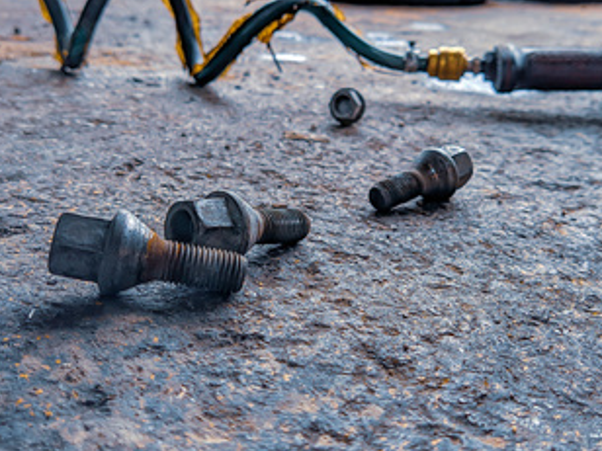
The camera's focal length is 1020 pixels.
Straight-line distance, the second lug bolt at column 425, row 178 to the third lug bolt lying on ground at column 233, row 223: 0.089 m.
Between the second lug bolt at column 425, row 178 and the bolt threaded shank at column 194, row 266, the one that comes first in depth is the bolt threaded shank.
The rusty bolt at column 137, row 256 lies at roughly 0.274 m from the camera.
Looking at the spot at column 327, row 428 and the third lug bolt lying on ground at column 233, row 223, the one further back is the third lug bolt lying on ground at column 233, row 223.
